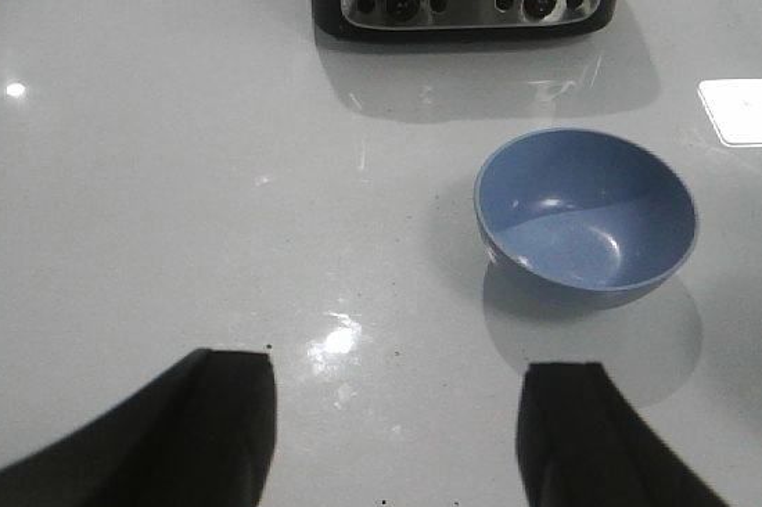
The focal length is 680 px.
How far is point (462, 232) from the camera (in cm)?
47.4
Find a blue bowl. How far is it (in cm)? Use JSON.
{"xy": [586, 218], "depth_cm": 47.3}
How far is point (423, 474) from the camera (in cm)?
36.4
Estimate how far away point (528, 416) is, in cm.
10.6
